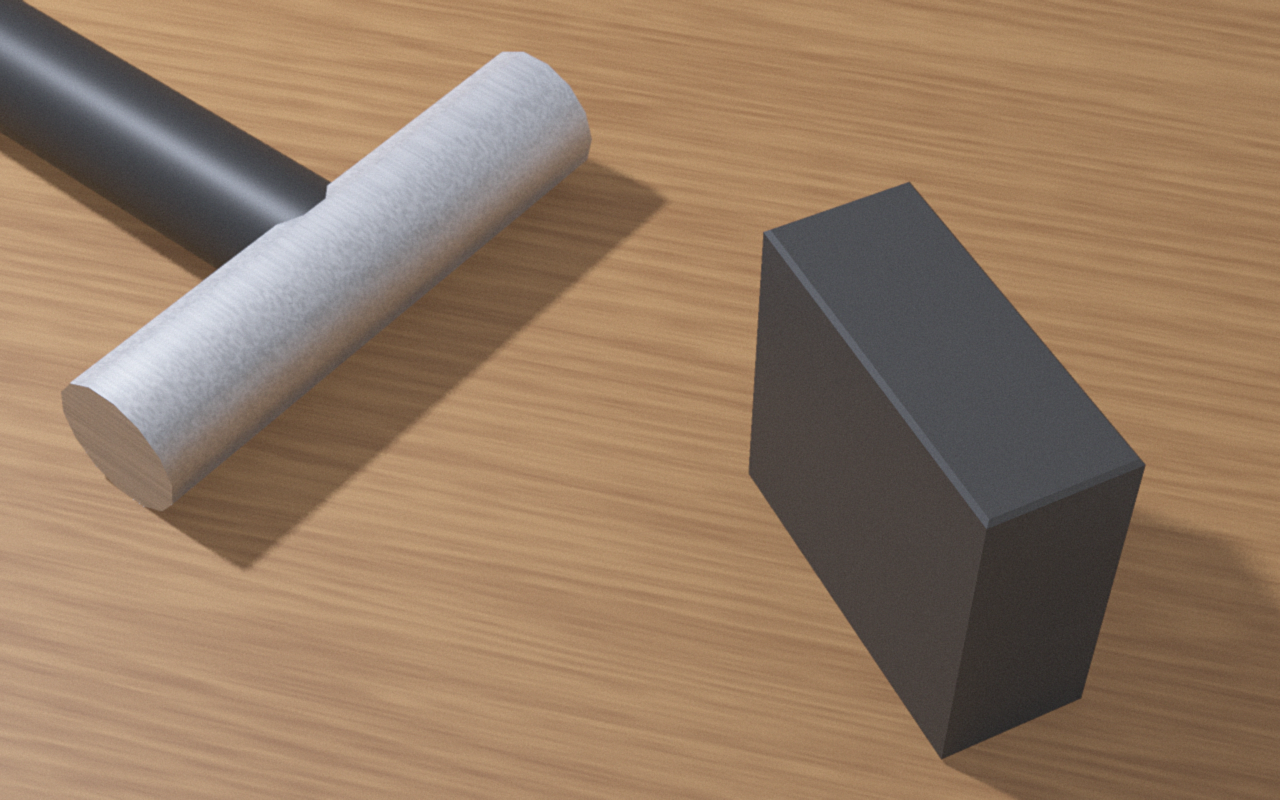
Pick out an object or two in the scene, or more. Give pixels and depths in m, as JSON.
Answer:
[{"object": "hammer", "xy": [266, 235], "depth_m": 0.384}]

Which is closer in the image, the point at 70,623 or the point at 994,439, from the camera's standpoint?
the point at 994,439

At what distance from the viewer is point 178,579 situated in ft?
1.195

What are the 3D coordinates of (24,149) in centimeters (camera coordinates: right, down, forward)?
(-12.3, -5.0, 43.5)

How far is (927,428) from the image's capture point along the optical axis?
1.008 feet

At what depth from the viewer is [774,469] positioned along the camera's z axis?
1.200 feet

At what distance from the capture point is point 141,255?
1.362 feet

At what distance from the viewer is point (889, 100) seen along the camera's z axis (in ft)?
1.462

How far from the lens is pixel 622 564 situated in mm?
367

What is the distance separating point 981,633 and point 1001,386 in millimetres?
36

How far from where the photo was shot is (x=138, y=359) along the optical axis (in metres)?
0.362

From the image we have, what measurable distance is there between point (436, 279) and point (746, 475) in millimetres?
69

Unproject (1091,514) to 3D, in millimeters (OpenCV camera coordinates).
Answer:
(64, 16, 307)

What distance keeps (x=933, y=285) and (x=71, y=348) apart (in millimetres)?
166

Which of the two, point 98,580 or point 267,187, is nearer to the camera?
point 98,580

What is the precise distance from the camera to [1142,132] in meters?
0.439

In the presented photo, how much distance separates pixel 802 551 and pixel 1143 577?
5.7 centimetres

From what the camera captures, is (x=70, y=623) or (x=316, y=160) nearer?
(x=70, y=623)
